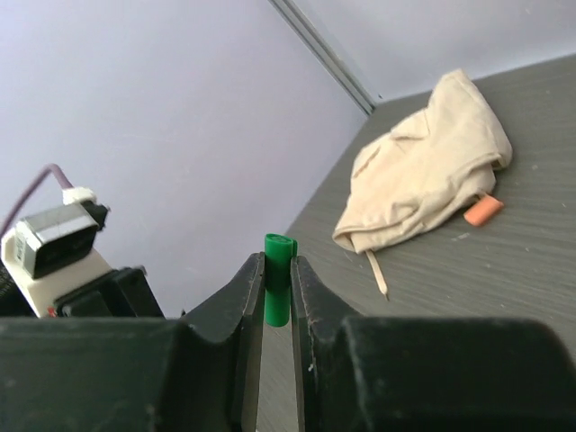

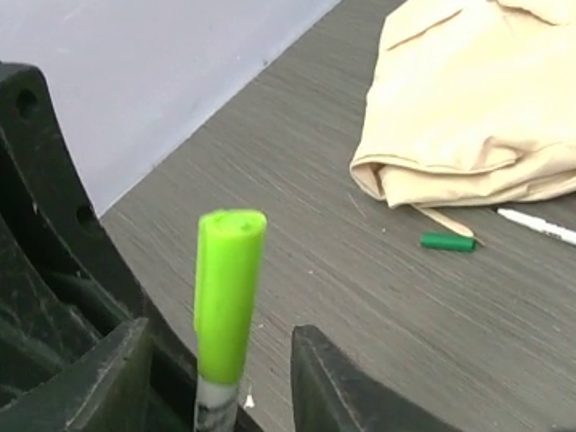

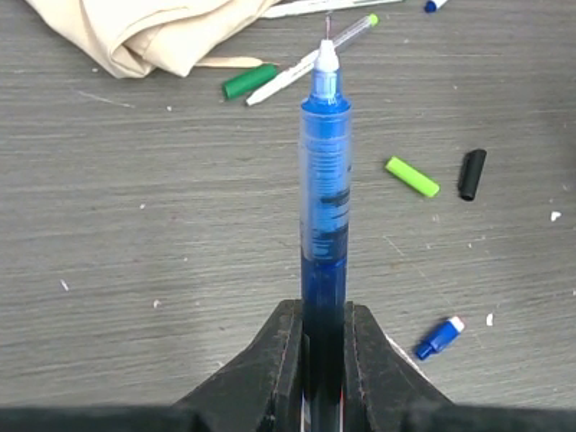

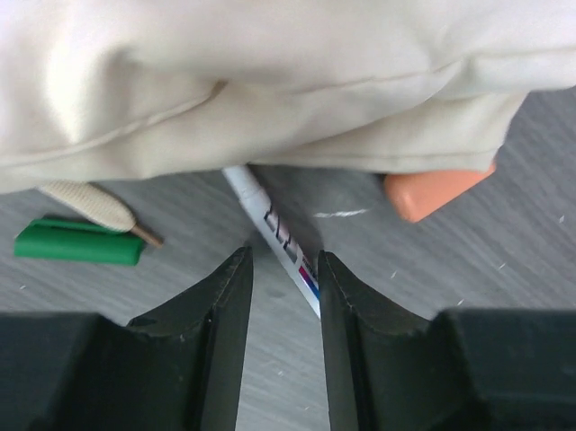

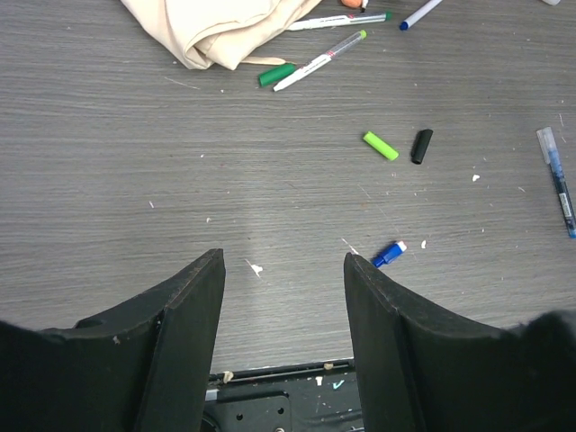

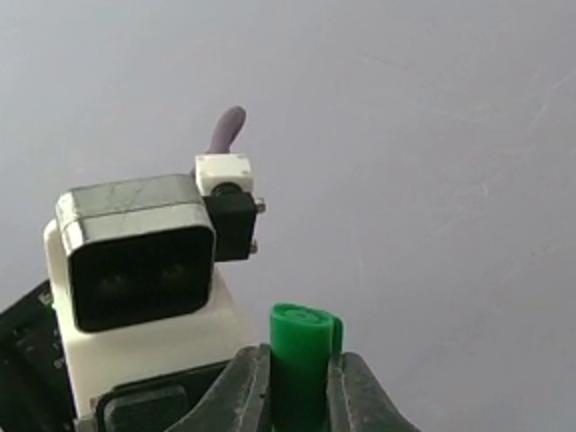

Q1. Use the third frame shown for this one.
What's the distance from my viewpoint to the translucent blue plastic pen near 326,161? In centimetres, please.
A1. Around 10.1 cm.

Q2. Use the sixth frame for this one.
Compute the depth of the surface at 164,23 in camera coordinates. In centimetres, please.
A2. Around 75.2 cm.

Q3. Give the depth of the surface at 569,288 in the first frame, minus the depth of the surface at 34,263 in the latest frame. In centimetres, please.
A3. -44.4 cm.

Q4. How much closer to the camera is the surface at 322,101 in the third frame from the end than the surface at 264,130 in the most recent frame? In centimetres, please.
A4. 66.8 cm.

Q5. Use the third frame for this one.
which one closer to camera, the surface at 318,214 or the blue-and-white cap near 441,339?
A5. The surface at 318,214.

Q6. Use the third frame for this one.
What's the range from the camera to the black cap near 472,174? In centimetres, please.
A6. Around 42.4 cm.

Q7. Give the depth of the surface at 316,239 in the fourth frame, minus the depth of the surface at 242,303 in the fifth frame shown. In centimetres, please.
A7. -20.0 cm.

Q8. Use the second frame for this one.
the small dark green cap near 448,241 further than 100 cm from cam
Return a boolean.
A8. False

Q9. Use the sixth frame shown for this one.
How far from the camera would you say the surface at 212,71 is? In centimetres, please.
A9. Around 75.6 cm.

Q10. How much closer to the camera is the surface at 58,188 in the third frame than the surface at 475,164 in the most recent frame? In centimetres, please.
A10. 38.6 cm.

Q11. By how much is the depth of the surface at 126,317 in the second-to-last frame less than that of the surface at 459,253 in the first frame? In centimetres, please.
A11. 36.6 cm.

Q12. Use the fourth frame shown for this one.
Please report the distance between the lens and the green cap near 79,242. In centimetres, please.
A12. Around 13.0 cm.

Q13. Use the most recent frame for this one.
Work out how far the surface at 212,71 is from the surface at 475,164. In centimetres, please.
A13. Around 26.6 cm.

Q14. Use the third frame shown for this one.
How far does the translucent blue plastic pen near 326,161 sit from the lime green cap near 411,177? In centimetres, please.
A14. Around 32.2 cm.

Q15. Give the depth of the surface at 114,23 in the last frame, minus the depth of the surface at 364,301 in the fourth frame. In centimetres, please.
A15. 66.3 cm.

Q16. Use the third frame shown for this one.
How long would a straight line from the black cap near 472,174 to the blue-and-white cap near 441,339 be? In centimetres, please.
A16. Around 12.9 cm.

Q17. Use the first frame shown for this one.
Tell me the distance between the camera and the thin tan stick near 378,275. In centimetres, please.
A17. Around 52.1 cm.

